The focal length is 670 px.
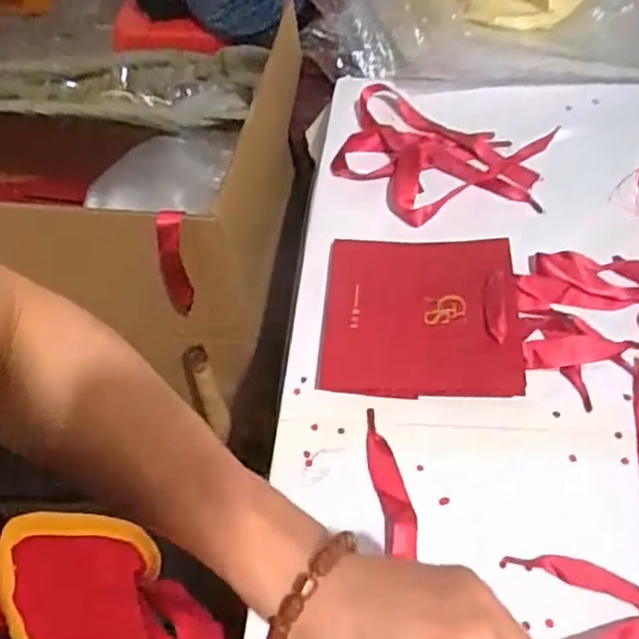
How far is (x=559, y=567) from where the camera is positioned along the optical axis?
403 millimetres

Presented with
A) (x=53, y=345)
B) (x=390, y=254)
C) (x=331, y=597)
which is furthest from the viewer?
(x=390, y=254)

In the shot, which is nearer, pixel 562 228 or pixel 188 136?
pixel 562 228

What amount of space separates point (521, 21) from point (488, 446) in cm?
55.5

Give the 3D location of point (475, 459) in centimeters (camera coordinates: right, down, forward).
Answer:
(10.4, 9.3, 44.9)

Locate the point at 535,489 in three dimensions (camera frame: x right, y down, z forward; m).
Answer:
(0.139, 0.109, 0.433)

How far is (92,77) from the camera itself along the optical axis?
1.256 meters

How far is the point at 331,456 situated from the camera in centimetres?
45.4

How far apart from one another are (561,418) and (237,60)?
918 mm

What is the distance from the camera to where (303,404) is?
1.566ft

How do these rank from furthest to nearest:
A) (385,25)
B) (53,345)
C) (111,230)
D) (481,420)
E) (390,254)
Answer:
(385,25) → (111,230) → (390,254) → (481,420) → (53,345)

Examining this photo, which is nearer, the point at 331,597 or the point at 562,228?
the point at 331,597

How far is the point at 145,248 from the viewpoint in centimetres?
59.9

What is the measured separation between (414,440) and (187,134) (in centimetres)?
51.3

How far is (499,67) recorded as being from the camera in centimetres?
63.8

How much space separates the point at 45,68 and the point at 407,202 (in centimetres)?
92.1

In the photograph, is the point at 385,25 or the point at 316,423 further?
the point at 385,25

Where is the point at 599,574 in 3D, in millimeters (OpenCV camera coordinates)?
(166, 151, 399)

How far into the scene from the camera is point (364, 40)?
84.1cm

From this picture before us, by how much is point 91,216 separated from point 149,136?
281 mm

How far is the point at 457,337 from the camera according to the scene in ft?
1.595

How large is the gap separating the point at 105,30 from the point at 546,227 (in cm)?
253.9

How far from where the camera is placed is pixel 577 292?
20.20 inches
